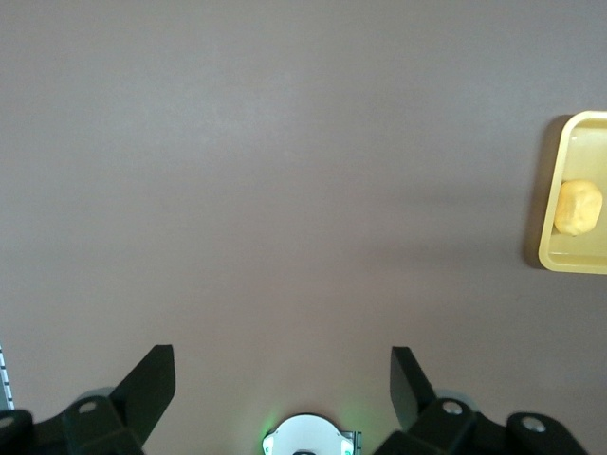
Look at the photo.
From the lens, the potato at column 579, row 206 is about 57.9 cm away.
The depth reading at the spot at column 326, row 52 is 60.2 cm.
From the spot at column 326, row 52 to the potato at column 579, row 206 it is 47.4 cm.
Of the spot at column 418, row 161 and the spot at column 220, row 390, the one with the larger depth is the spot at column 220, row 390.
